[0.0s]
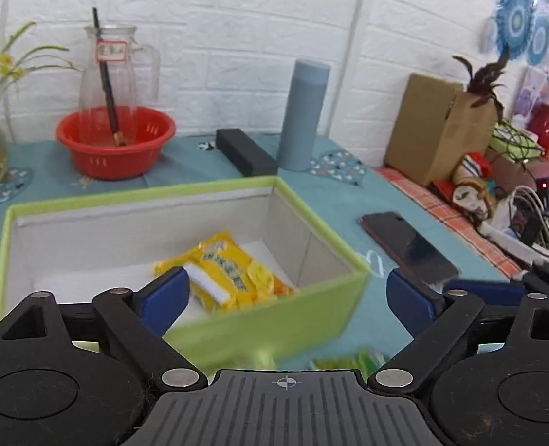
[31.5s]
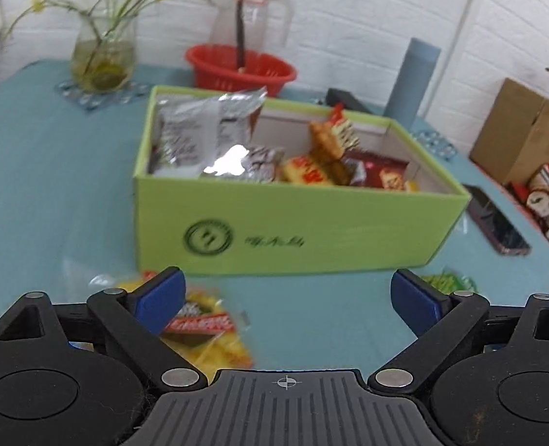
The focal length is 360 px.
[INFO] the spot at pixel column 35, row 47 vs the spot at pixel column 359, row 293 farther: the spot at pixel column 35, row 47
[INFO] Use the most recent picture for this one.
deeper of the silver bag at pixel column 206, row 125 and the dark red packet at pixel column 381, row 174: the dark red packet
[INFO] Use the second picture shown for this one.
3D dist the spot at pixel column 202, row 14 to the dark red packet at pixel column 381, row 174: 49 centimeters
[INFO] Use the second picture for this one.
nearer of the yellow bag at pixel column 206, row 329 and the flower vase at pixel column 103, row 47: the yellow bag
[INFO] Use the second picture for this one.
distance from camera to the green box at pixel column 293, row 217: 26 centimeters
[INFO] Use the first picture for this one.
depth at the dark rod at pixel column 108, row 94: 48 centimeters
